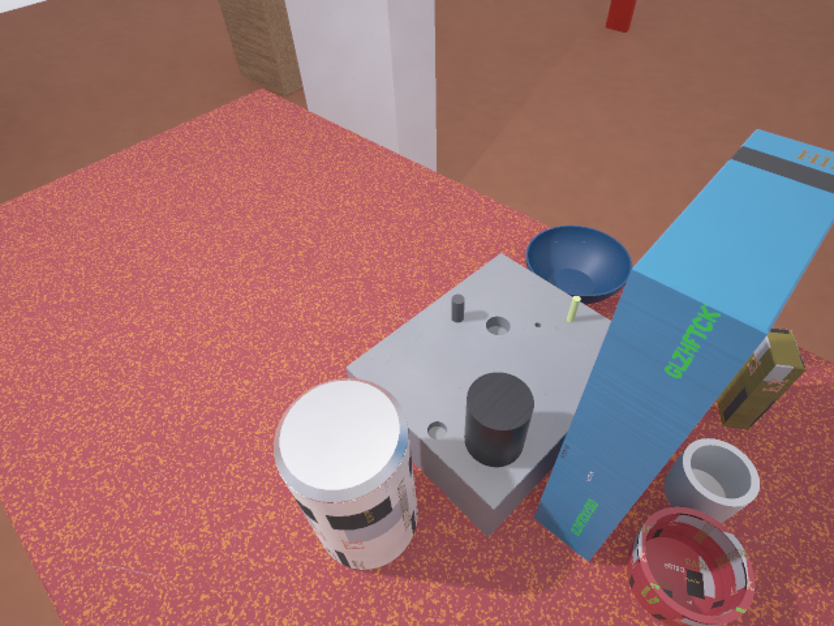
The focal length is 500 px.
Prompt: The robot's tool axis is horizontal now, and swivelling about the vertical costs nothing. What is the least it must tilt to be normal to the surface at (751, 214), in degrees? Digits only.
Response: 90

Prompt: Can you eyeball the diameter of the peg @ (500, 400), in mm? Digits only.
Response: 37

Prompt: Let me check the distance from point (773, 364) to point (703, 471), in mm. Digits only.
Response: 86

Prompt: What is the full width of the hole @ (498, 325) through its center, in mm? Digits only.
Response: 18

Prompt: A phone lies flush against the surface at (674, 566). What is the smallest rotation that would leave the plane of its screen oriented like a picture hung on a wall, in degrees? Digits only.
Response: 90

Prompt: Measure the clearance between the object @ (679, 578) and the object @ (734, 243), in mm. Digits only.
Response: 12

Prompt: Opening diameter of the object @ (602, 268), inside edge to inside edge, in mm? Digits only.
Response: 87

